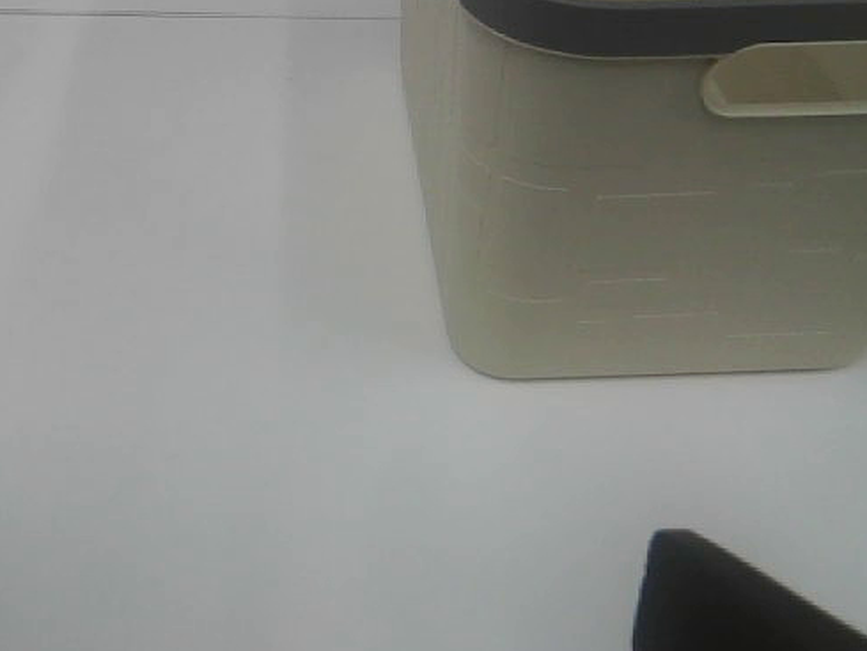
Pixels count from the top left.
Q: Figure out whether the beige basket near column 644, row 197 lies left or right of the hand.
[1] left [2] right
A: [2] right
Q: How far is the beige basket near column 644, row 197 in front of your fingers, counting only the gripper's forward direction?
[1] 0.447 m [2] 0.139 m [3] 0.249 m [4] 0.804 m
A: [3] 0.249 m
